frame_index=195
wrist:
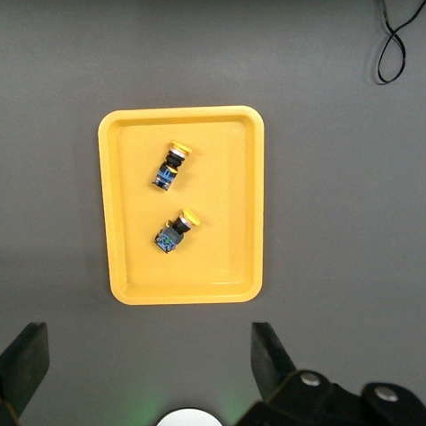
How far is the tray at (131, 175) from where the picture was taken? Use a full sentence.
The tray at (131, 175) has a depth from the camera of 23.4 in.
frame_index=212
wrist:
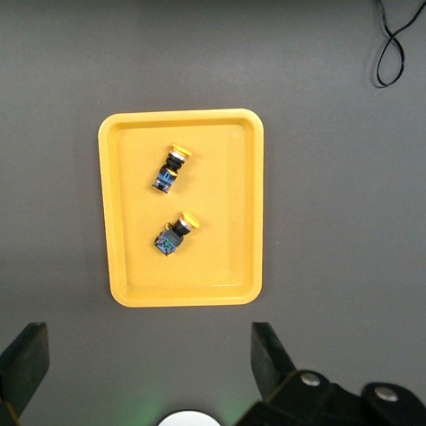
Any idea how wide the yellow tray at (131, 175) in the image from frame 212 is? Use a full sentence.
From the image, the width of the yellow tray at (131, 175) in the image from frame 212 is estimated at 10.5 in.
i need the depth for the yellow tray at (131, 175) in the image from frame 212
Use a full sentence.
The yellow tray at (131, 175) in the image from frame 212 lies at roughly 23.5 in from the camera.
